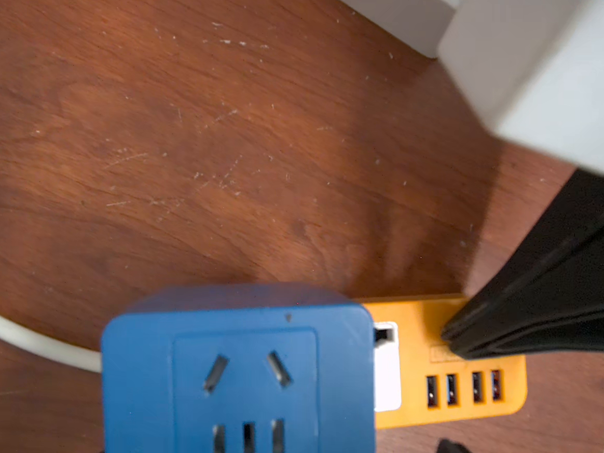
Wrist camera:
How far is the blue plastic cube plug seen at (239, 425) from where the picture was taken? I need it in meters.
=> 0.074 m.
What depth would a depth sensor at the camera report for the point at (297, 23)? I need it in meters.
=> 0.185 m.
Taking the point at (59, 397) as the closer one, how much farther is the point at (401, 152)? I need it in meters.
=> 0.047 m.
